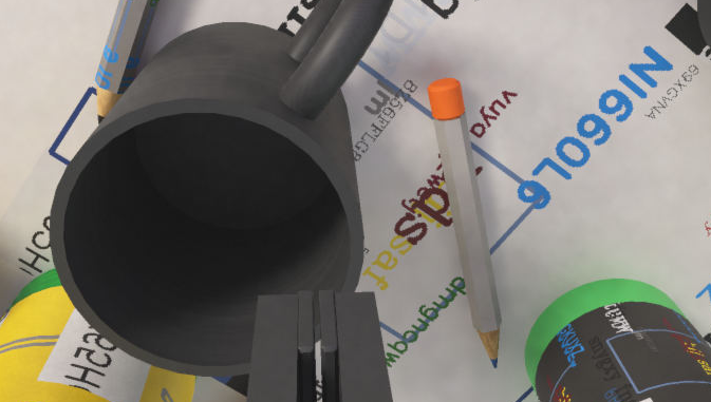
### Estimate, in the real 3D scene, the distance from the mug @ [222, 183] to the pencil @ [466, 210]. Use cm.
7.6 cm

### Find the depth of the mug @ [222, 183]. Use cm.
24.2 cm

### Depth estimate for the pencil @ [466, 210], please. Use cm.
24.4 cm

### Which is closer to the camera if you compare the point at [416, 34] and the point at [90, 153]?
the point at [90, 153]

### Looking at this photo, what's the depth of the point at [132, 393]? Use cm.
21.0 cm

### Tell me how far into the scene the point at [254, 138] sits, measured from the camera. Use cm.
23.6 cm

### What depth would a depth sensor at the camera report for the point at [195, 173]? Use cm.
24.0 cm

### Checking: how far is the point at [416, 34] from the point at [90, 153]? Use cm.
10.8 cm

